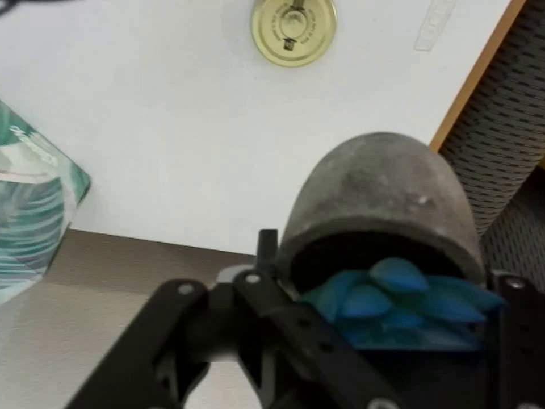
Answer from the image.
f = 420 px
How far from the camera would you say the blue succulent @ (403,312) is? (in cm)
10.3

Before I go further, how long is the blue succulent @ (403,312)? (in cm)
4.9

